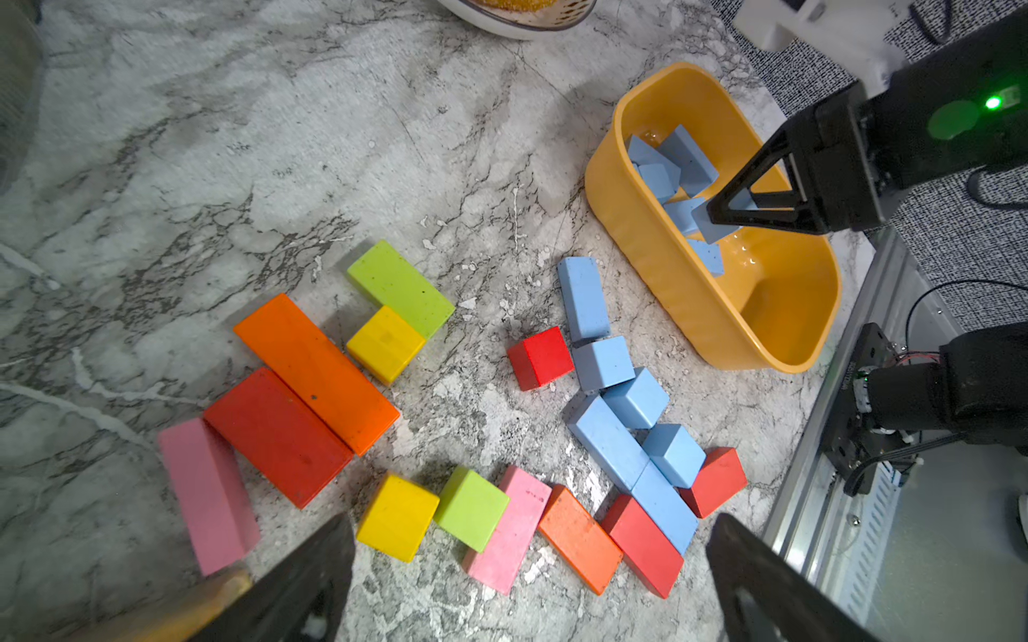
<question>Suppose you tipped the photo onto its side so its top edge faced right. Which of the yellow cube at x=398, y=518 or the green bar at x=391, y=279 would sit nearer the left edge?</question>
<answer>the yellow cube</answer>
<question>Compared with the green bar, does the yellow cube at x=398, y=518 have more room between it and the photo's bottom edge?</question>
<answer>no</answer>
